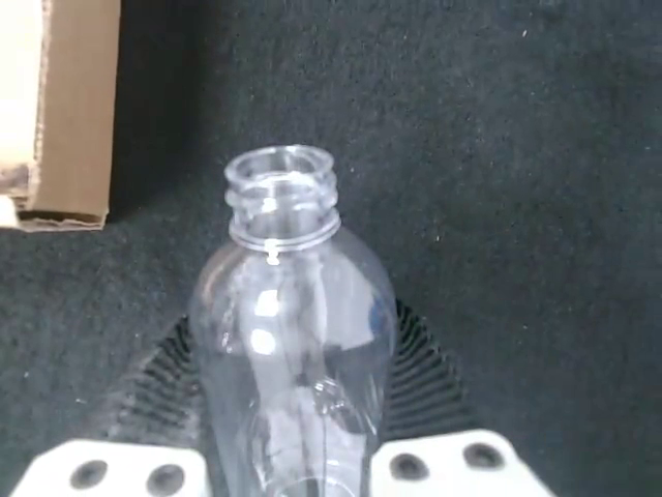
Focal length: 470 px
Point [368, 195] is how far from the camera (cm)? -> 16.5 cm
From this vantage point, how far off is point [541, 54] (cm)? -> 16.6 cm
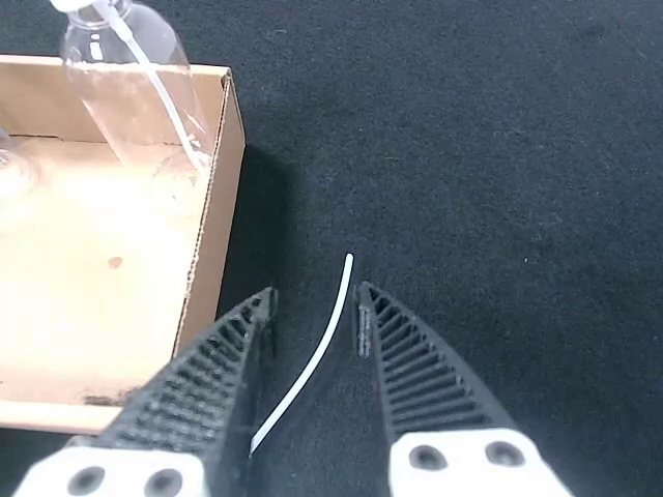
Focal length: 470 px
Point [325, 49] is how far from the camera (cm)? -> 28.1 cm
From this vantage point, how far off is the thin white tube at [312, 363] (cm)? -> 19.8 cm
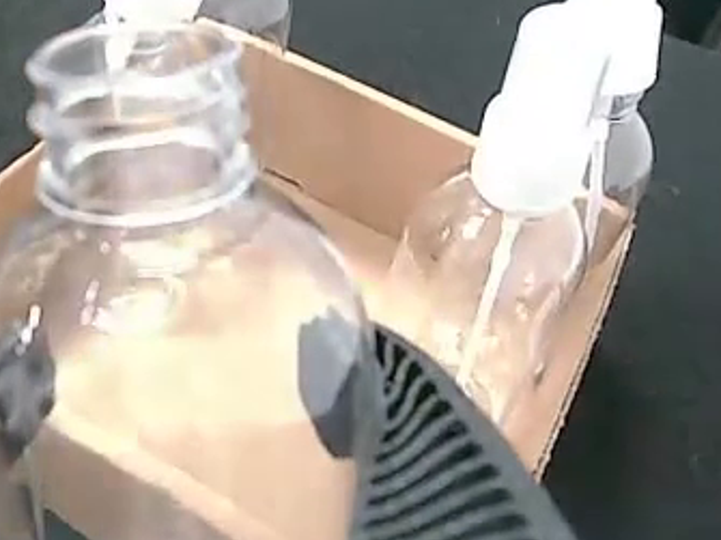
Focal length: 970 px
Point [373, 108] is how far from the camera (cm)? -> 34.2 cm
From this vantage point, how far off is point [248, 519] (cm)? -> 10.7 cm
